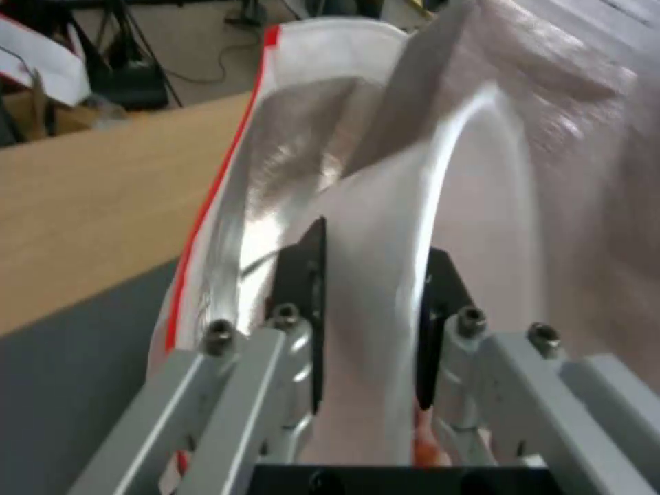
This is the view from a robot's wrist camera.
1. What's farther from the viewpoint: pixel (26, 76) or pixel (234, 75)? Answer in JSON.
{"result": "pixel (234, 75)"}
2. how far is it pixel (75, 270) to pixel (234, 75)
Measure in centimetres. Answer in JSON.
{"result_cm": 188.1}
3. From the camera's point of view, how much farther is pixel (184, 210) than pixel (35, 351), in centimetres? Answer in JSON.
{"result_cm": 13.5}
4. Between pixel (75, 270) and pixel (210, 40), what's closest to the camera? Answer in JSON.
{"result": "pixel (75, 270)"}
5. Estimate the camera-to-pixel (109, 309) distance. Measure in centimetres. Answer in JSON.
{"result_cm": 37.7}
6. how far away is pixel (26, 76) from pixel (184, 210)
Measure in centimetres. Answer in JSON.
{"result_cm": 123.9}
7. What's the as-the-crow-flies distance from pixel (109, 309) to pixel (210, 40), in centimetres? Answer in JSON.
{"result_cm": 220.4}
